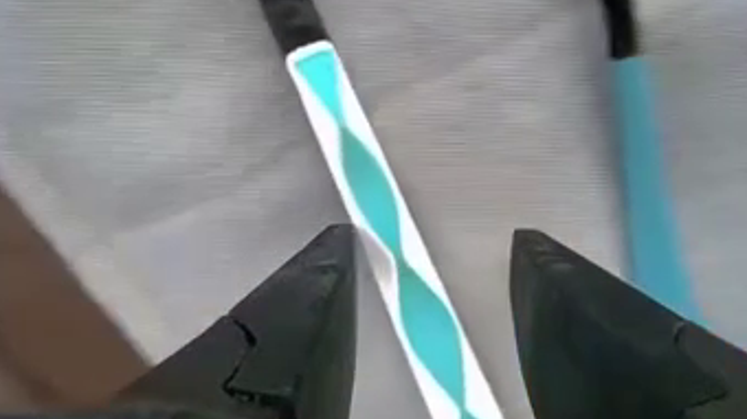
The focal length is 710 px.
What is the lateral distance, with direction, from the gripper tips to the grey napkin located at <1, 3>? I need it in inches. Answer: 2.4 inches to the left
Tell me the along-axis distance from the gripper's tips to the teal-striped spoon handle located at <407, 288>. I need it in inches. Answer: 0.3 inches
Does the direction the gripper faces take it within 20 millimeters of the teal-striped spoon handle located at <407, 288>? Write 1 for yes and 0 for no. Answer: 1
